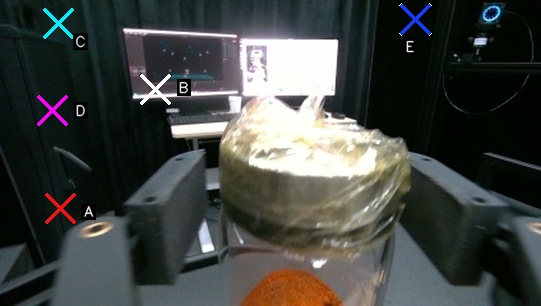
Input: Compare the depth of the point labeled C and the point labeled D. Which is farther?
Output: That's the point labeled C.
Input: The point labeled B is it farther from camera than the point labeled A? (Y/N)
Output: Y.
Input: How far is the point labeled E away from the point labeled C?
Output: Around 6.1 ft.
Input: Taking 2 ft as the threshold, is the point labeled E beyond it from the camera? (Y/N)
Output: Y.
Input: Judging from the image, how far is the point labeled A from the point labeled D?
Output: Close to 1.5 ft.
